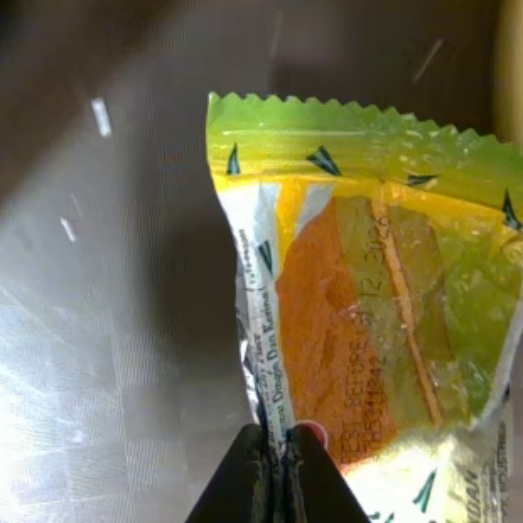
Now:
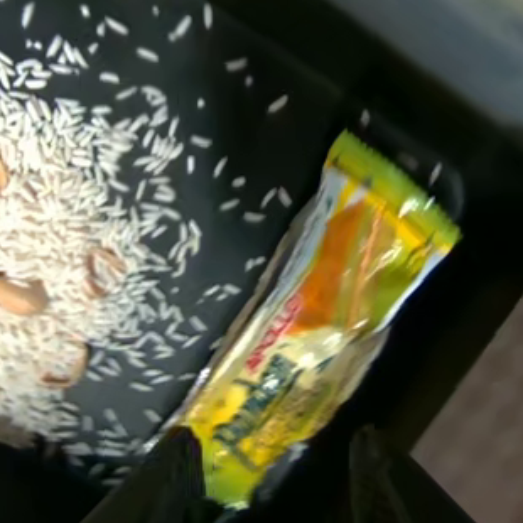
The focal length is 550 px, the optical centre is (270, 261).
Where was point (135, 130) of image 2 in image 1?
out of view
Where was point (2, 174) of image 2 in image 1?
out of view
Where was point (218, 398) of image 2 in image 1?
out of view
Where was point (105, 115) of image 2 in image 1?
out of view
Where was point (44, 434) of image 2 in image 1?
out of view
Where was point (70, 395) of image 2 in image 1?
out of view
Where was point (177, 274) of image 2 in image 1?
out of view
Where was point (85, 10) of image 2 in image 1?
out of view
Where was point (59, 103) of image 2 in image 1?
out of view
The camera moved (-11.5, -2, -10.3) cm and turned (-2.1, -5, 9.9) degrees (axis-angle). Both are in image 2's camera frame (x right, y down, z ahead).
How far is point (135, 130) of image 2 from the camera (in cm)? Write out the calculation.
In image 1: out of view, so can't triangulate
Depth ≈ 17.7 cm
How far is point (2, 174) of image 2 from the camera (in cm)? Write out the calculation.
In image 1: out of view, so can't triangulate
Depth ≈ 17.2 cm
